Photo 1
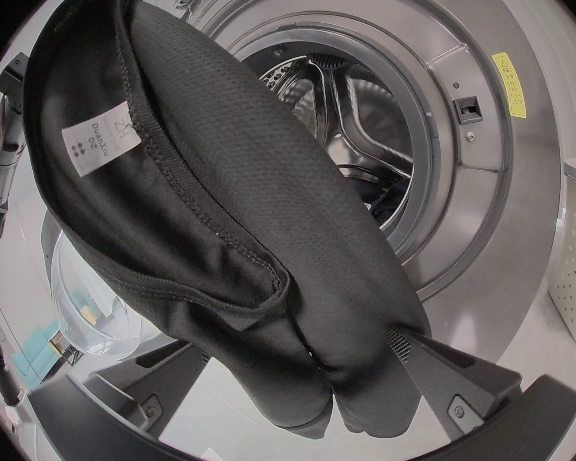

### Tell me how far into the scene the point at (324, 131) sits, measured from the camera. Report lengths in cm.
~40 cm

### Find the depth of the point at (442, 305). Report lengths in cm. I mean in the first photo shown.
~15 cm

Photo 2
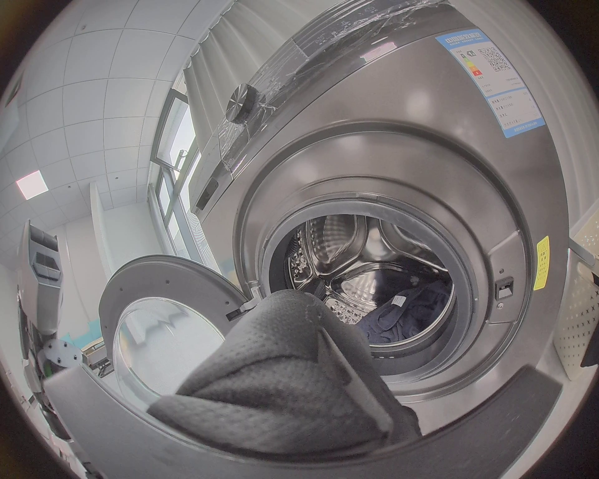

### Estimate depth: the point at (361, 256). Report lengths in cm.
~47 cm

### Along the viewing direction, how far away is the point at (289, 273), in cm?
~35 cm

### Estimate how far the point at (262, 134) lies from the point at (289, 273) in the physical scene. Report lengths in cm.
~27 cm

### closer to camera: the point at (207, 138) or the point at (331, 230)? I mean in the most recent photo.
the point at (331, 230)

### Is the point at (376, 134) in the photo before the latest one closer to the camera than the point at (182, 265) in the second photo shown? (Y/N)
N

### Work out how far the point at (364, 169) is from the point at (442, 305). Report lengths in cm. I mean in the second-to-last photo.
~35 cm

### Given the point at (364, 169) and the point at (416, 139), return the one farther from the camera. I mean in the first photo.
the point at (364, 169)

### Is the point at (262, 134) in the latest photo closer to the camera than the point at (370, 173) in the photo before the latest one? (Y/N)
Y

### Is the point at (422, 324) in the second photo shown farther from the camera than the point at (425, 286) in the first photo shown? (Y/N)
Y

